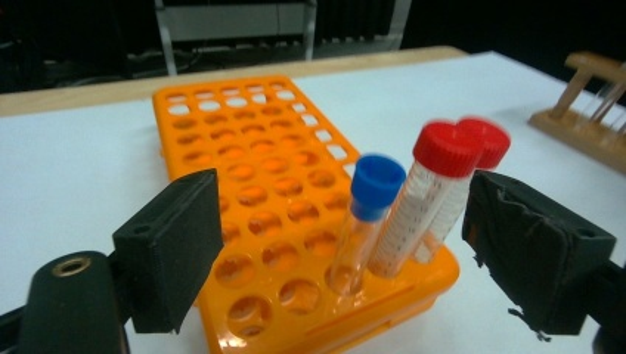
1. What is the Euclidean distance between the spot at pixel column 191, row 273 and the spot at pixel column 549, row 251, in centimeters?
The distance is about 8.0 cm.
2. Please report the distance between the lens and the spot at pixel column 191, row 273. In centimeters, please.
Close to 7.9 cm.
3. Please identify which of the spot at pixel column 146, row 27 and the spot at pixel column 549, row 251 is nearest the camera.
The spot at pixel column 549, row 251 is nearer the lens.
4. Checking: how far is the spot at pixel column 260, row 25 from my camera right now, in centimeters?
168.8 cm.
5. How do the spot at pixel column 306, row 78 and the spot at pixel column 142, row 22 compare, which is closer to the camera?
The spot at pixel column 306, row 78.
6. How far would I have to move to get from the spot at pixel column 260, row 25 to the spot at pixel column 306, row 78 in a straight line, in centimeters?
They're about 145.2 cm apart.
